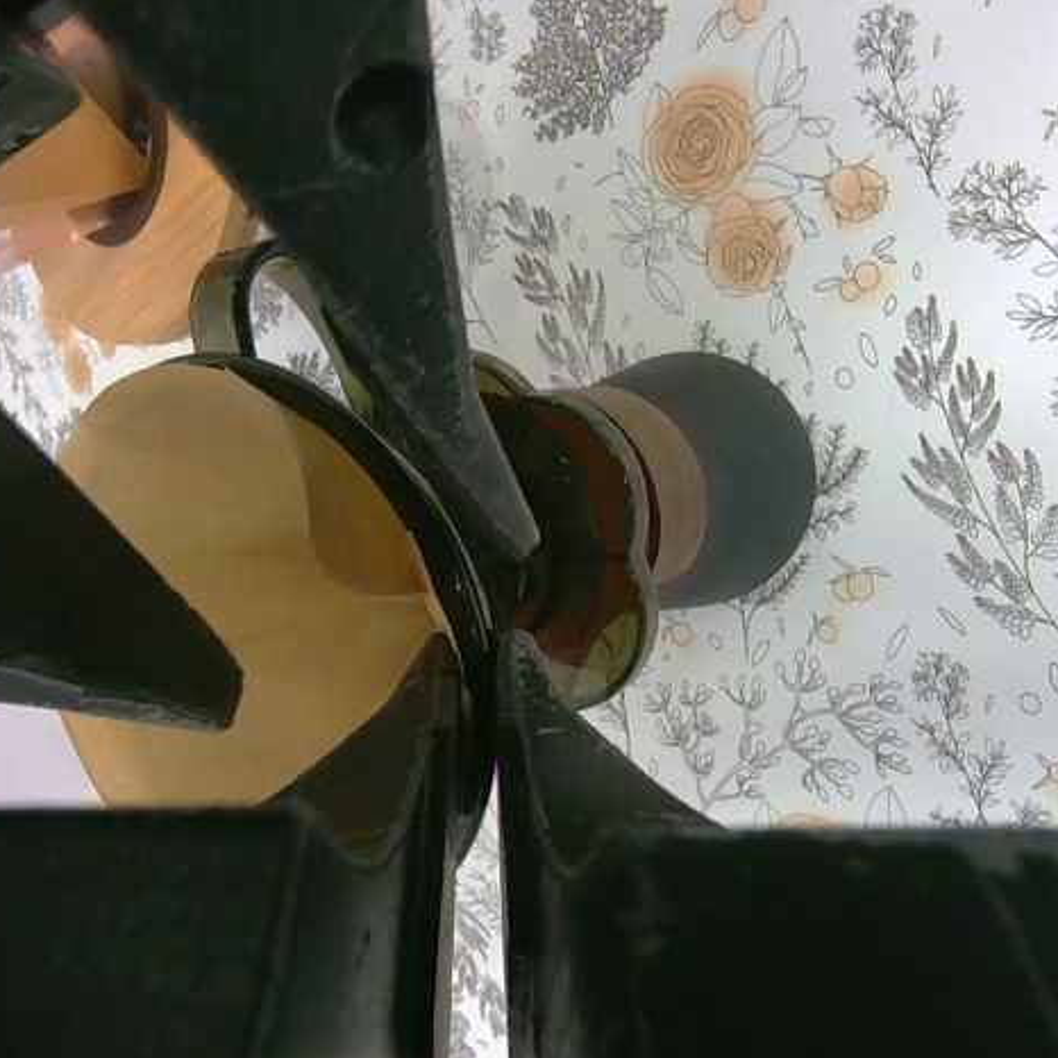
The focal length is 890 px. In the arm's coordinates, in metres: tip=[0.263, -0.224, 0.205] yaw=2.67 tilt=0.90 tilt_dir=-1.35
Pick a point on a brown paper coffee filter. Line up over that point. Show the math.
Brown paper coffee filter: pixel (185, 452)
Where the gripper would land: (844, 501)
Error right in the picture ≈ -0.044 m
Error up in the picture ≈ 0.034 m
Picture right, in the arm's axes = (cos(yaw), sin(yaw)) = (cos(2.67), sin(2.67)) = (-0.891, 0.454)
Picture up, in the arm's axes = (-sin(yaw), cos(yaw)) = (-0.454, -0.891)
Move = error right × picture right + error up × picture up = -0.044 × (-0.891, 0.454) + 0.034 × (-0.454, -0.891) = (0.024, -0.050) m
Target = tip + move = (0.263, -0.224) + (0.024, -0.050) = (0.287, -0.274) m
Length of the move = √(0.024² + (-0.050)²) = 0.055 m
Lined up before the move (within 0.02 m)? 0.055 ≥ 0.02, so no
